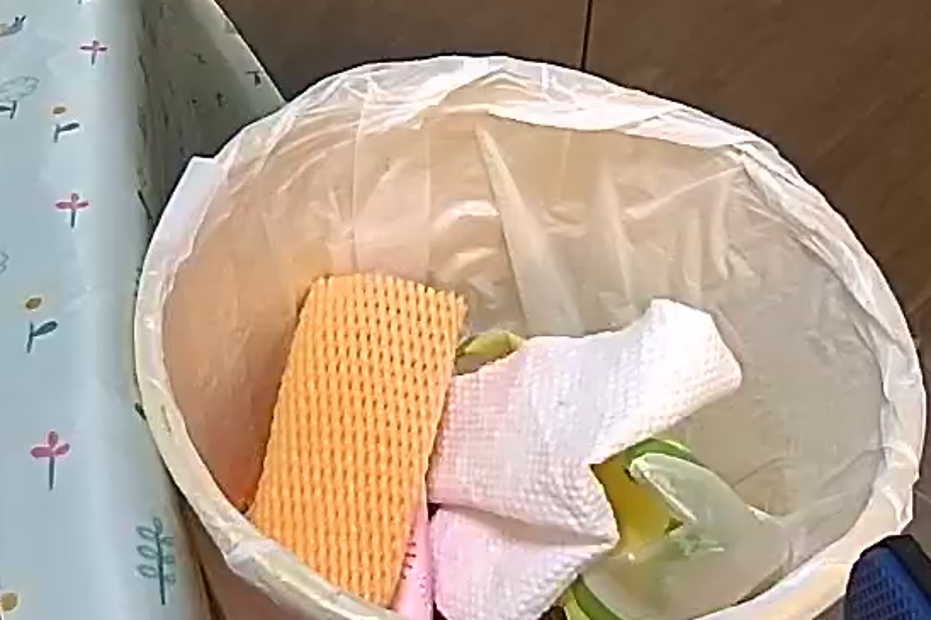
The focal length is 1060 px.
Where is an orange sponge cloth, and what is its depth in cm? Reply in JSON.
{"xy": [376, 340], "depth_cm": 39.9}
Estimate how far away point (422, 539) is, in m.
0.372
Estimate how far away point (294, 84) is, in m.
0.709
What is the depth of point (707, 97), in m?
0.813
